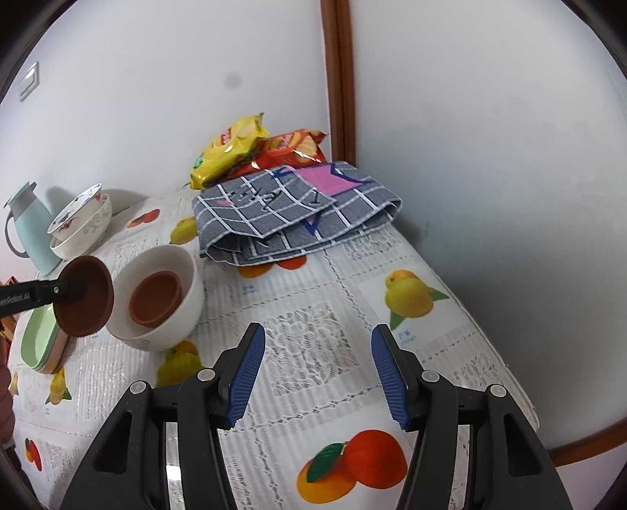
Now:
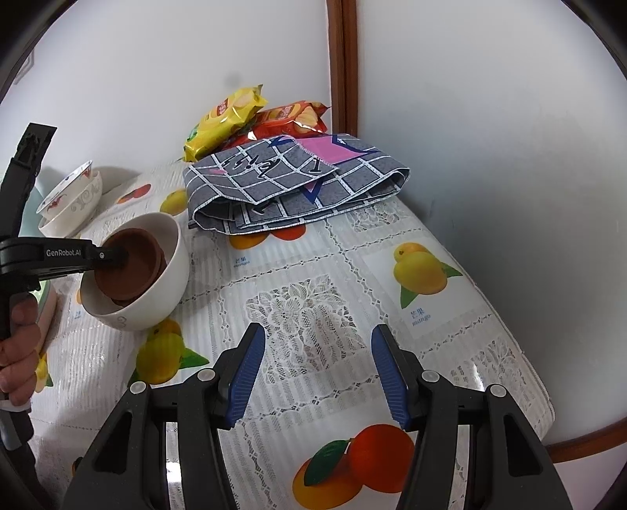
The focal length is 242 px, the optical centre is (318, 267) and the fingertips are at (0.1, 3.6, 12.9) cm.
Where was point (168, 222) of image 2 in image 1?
[184, 256]
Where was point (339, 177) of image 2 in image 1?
[337, 208]
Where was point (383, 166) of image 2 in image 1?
[377, 198]
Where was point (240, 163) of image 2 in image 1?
[245, 195]
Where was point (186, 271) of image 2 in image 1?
[200, 298]
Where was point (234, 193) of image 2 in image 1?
[242, 227]
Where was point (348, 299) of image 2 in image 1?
[344, 323]
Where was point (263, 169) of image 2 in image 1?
[267, 201]
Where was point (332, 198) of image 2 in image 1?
[330, 229]
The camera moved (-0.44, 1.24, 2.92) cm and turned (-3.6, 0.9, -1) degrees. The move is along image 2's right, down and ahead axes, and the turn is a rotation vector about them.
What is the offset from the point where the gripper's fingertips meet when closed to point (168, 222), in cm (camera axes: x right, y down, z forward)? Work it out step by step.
Match in image 1: (184, 256)
Lens distortion: too large to triangulate
Estimated depth ≈ 19.3 cm
Right of the camera ≈ -14.1 cm
Down from the camera ≈ -4.3 cm
From the fingertips = (right, down, depth) - fingertips = (-14.1, -4.3, 19.3) - (0.1, 3.6, 12.9) = (-14.2, -7.9, 6.4) cm
Between the fingers? no
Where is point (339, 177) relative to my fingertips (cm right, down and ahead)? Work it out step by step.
Match in image 1: (337, 208)
Lens distortion: too large to triangulate
Estimated depth ≈ 27.6 cm
Right of the camera ≈ 2.6 cm
Down from the camera ≈ -10.9 cm
From the fingertips = (right, down, depth) - fingertips = (2.6, -10.9, 27.6) - (0.1, 3.6, 12.9) = (2.5, -14.5, 14.7) cm
Between the fingers? no
